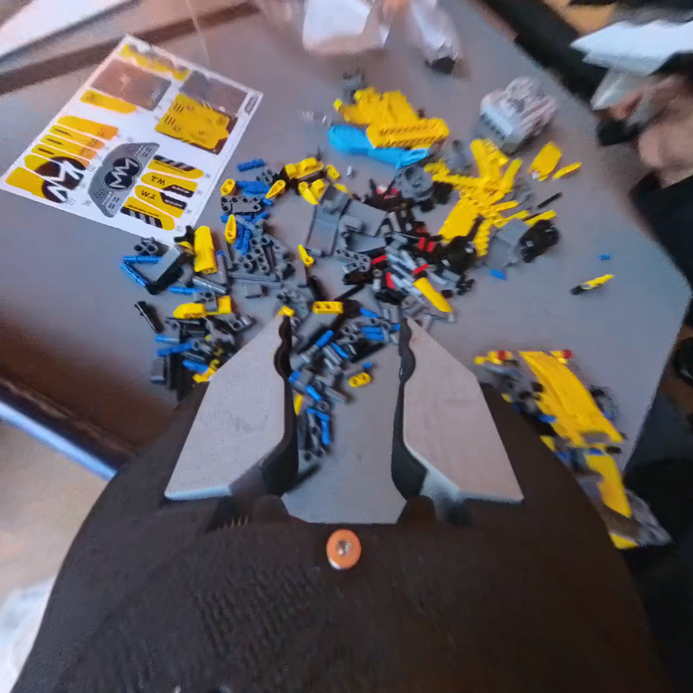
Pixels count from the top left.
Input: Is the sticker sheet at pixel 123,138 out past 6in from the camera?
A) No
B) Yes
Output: B
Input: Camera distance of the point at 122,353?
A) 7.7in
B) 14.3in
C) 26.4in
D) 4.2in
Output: A
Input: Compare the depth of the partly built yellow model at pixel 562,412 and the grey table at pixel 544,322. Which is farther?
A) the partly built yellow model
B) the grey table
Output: B
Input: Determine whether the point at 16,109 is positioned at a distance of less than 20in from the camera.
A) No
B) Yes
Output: B
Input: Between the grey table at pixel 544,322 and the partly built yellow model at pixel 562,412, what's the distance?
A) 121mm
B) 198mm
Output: A
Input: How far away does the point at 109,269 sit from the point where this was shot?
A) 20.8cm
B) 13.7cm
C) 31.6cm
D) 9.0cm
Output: A
